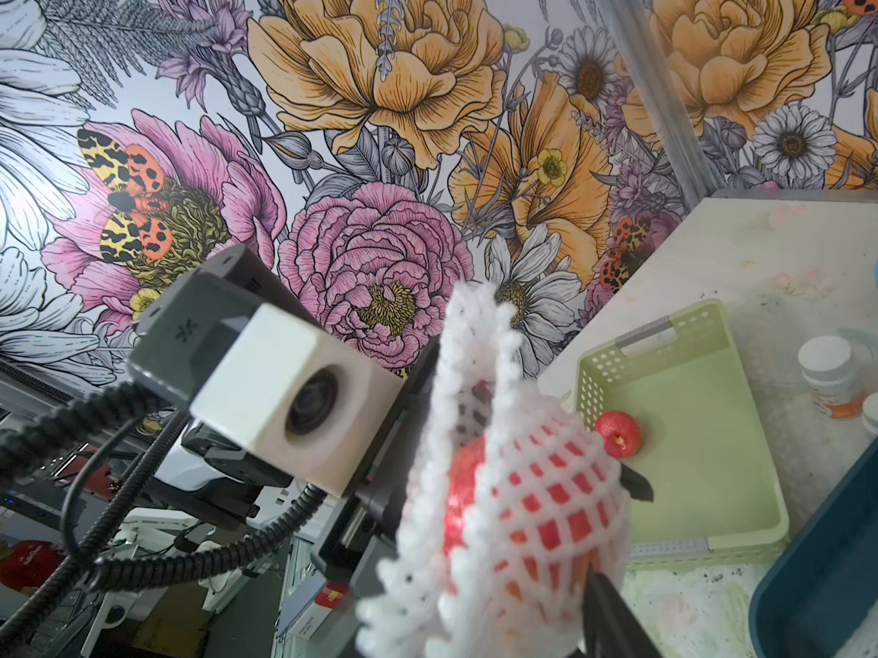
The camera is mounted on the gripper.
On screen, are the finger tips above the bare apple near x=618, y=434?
No
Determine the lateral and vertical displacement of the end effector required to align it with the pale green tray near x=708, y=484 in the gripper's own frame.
Right 0.241 metres and down 0.230 metres
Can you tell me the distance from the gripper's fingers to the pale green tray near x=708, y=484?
Approximately 0.441 metres
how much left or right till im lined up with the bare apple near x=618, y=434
Right 0.154 metres
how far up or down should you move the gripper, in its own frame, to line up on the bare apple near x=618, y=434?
Down 0.216 metres
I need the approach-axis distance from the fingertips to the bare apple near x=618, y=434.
Approximately 0.362 metres
